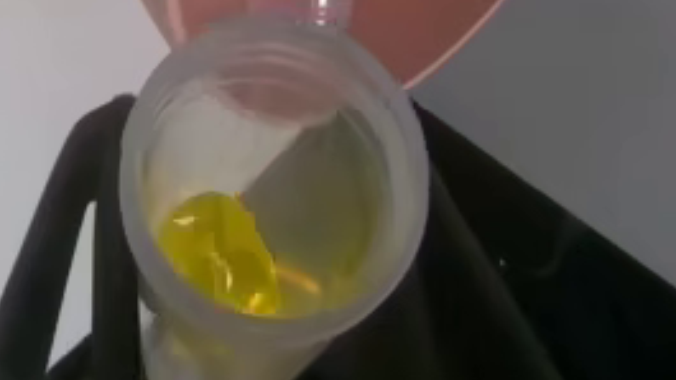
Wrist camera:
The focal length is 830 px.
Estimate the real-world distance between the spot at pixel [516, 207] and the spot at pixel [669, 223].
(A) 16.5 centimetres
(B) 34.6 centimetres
B
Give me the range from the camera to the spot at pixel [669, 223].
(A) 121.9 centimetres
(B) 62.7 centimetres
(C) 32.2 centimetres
B
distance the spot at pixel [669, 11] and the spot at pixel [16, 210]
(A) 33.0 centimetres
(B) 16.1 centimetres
A
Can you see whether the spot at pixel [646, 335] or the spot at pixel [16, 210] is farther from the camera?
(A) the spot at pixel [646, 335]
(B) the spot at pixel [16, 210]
A
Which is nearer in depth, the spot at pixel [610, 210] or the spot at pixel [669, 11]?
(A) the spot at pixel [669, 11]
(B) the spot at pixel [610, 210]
A
